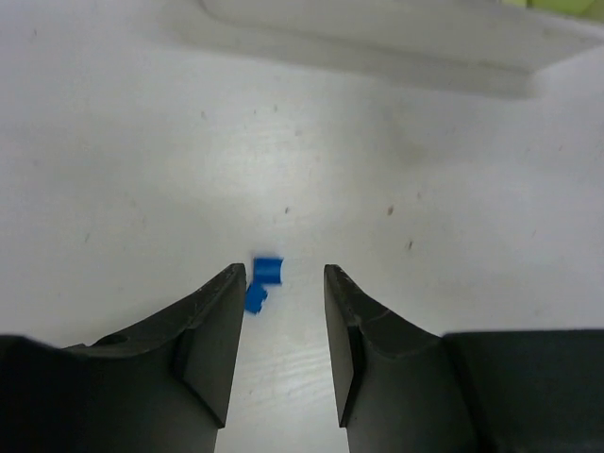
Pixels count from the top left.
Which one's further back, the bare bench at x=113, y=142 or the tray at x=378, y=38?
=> the tray
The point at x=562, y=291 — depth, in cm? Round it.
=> 28 cm
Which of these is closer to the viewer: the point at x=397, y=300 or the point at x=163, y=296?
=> the point at x=163, y=296
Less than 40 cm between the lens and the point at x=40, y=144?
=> yes
